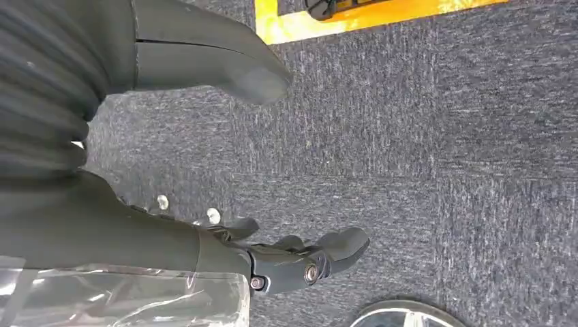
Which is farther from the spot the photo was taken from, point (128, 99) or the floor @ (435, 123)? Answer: point (128, 99)
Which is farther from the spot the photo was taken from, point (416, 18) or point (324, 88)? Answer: point (324, 88)
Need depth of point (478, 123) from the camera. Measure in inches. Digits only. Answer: 20.3
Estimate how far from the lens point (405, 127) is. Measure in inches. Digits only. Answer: 22.4
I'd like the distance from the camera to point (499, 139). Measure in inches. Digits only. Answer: 19.9
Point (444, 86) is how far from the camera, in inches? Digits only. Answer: 20.8
